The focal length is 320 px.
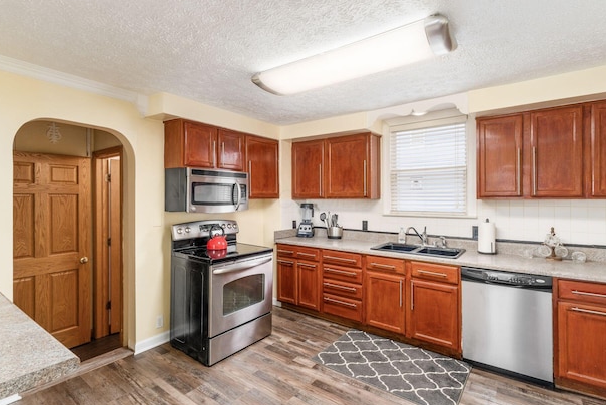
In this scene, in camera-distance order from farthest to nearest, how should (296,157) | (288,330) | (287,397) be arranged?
(296,157) > (288,330) > (287,397)

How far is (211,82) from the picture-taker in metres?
2.65

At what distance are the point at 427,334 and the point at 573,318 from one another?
43.8 inches

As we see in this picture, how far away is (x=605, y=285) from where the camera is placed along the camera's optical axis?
2.18 m

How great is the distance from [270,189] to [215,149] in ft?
3.27

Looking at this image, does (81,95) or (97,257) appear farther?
(97,257)

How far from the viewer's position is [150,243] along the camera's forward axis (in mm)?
3102

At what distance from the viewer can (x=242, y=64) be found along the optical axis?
2294 millimetres

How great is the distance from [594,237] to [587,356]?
104cm

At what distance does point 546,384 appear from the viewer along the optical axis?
2391mm

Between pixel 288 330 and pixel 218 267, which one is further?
pixel 288 330

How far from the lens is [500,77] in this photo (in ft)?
8.23

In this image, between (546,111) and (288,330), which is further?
(288,330)

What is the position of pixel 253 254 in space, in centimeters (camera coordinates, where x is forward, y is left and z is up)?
(314, 49, -51)

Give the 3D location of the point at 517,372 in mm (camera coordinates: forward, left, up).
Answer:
(2485, -1685, -1333)

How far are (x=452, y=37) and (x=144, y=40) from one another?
1.87 meters

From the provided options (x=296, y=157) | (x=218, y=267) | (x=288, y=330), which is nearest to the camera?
(x=218, y=267)

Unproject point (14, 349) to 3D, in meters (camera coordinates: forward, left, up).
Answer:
(1.07, 0.96, -0.49)

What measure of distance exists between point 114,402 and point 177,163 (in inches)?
77.4

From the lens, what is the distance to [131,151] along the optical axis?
299 centimetres

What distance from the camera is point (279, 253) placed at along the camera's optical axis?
4.07 metres

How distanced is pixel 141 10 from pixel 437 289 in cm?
300

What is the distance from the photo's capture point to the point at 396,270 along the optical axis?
312 cm
